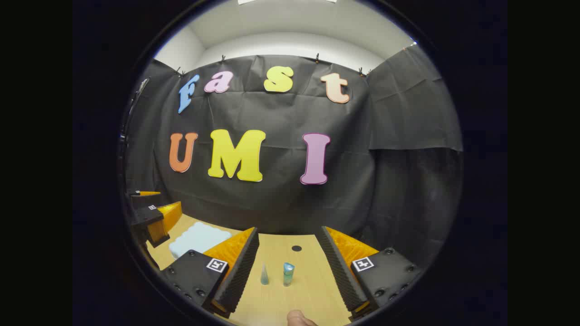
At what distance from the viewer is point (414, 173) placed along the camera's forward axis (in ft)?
1.920

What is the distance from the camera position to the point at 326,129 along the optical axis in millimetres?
812

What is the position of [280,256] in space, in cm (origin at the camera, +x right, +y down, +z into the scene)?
(-5.4, 49.4, 55.8)

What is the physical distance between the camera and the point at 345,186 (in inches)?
32.79

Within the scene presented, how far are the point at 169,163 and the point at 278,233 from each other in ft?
3.177

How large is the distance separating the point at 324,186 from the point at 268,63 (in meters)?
1.082

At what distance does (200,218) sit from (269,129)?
0.817 m

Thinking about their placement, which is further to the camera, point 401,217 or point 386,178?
point 386,178

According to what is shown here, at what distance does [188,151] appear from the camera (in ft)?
2.560

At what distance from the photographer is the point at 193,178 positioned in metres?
0.779

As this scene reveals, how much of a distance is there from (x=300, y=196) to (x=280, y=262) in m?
0.426

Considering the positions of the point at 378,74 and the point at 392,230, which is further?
the point at 378,74

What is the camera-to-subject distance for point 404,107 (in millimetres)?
626

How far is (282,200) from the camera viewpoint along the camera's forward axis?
2.564 ft

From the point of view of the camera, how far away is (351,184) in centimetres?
84.0

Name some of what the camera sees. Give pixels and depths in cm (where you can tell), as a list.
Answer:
- slim pointed tube (264,275)
- bluish tube (288,274): 33.3 cm

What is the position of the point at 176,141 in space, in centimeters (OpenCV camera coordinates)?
(-84.1, -20.7, 77.9)

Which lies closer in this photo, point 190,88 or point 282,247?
point 282,247
